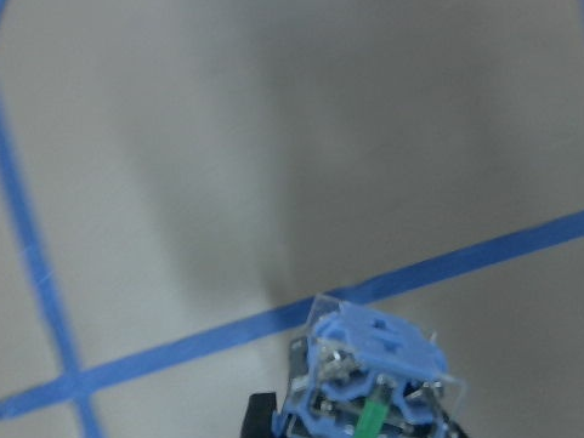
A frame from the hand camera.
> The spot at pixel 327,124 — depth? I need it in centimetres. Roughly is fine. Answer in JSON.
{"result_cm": 24}
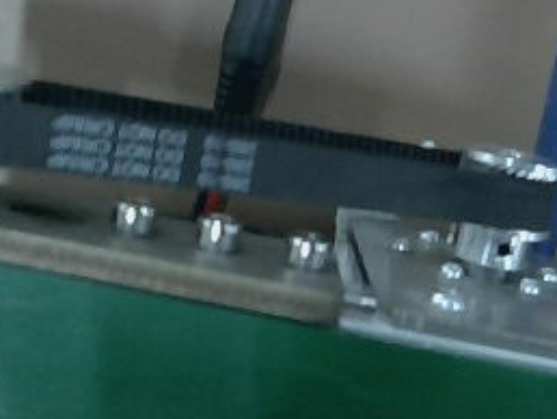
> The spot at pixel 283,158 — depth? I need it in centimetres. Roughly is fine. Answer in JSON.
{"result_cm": 17}
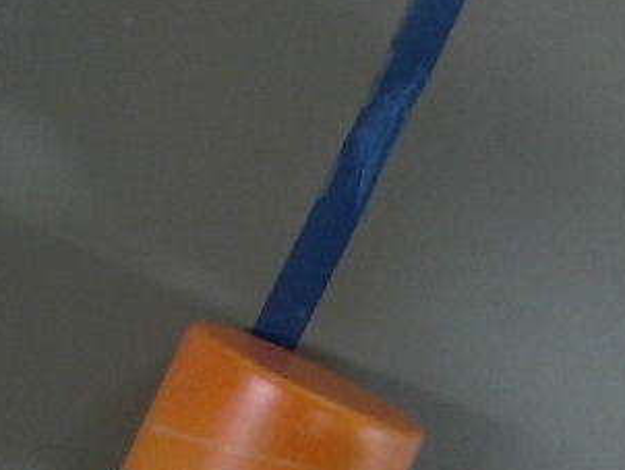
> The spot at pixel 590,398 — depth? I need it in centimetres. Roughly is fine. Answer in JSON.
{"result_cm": 22}
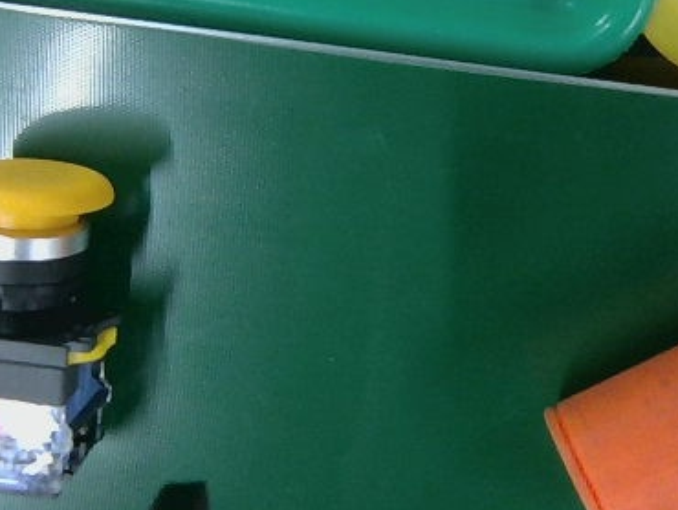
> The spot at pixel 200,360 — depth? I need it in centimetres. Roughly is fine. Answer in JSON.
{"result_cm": 23}
